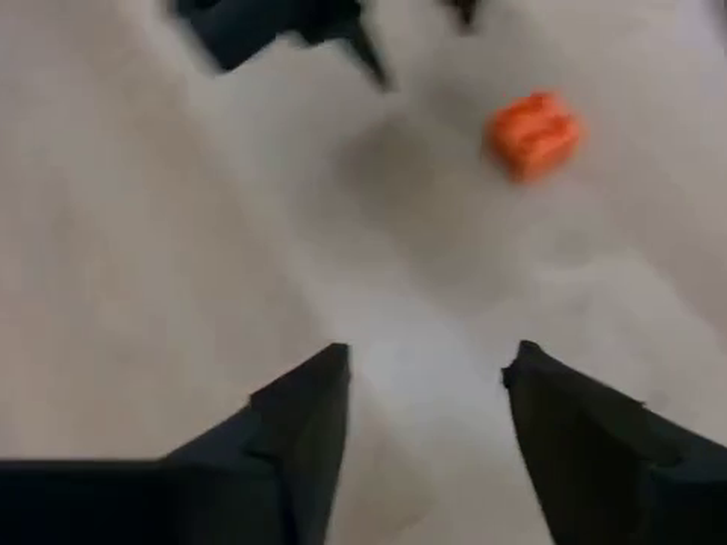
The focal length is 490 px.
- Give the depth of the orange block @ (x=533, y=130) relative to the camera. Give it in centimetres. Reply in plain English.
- It's about 23.1 cm away.
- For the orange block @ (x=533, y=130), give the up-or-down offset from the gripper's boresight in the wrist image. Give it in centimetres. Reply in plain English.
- The orange block @ (x=533, y=130) is 3.8 cm up.
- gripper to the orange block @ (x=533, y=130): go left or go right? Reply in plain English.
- Right, I think.
